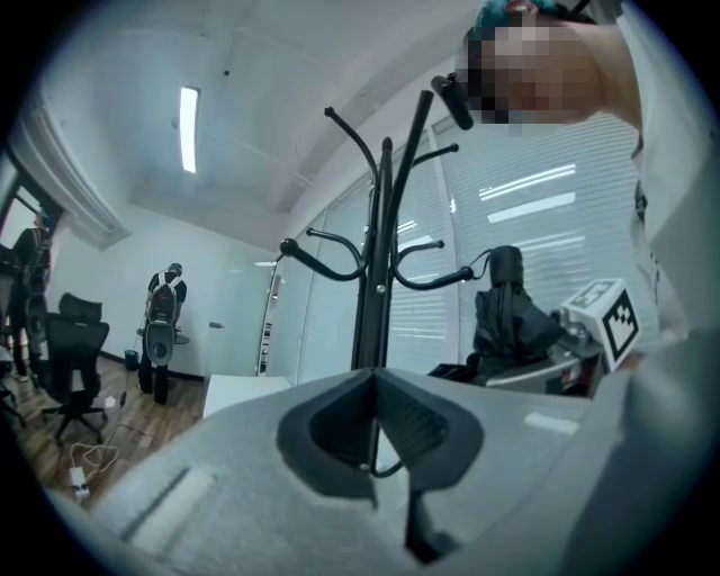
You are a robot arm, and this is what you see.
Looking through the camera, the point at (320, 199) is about 158 cm away.
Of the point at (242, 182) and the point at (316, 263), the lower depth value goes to the point at (316, 263).
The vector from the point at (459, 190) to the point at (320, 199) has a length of 139 cm.
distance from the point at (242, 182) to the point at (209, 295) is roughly 181 cm
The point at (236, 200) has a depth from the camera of 240 cm.
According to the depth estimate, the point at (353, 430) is 8 cm from the camera.
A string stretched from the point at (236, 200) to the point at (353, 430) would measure 356 cm.
